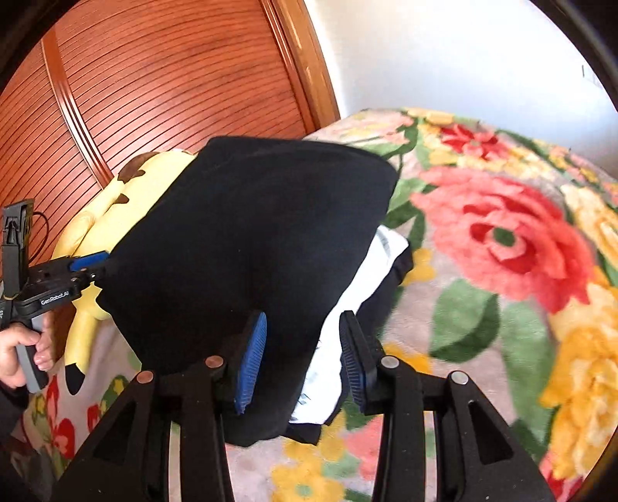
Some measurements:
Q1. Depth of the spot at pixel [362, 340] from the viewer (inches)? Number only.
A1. 3.6

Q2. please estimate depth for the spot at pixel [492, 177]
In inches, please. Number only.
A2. 14.3

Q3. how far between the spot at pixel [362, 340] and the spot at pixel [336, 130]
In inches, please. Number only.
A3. 28.4

